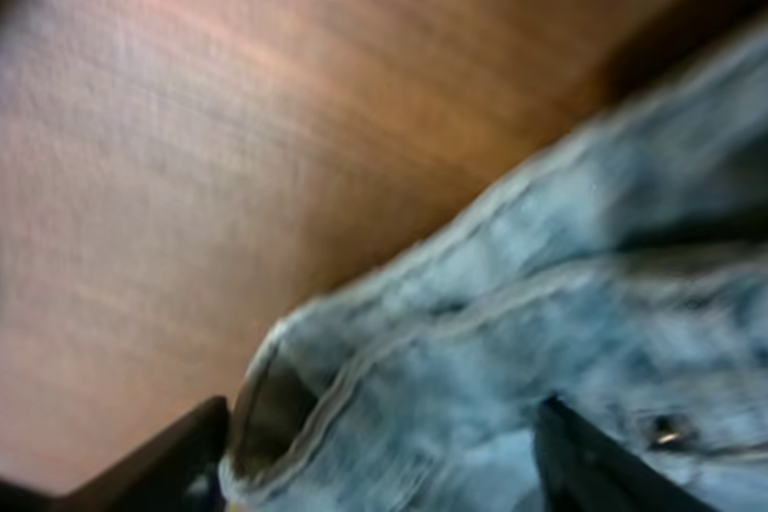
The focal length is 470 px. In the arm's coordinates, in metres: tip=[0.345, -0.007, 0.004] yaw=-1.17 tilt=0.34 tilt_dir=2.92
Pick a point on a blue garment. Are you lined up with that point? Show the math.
Blue garment: at (626, 288)
Spot straight below the gripper: (383, 419)
Gap right in the picture ~ 0.033 m
Gap up in the picture ~ 0.045 m
Picture right, in the arm's axes = (cos(yaw), sin(yaw)) = (cos(-1.17), sin(-1.17)) = (0.390, -0.921)
Picture up, in the arm's axes = (-sin(yaw), cos(yaw)) = (0.921, 0.390)
Move = gap right * picture right + gap up * picture up = 0.033 * (0.390, -0.921) + 0.045 * (0.921, 0.390) = (0.054, -0.013) m
Goal = tip + move = (0.345, -0.007) + (0.054, -0.013) = (0.399, -0.020) m
Distance to move = sqrt(0.054**2 + (-0.013)**2) = 0.056 m
Lined up (within 0.02 m)? 0.056 >= 0.02, so no
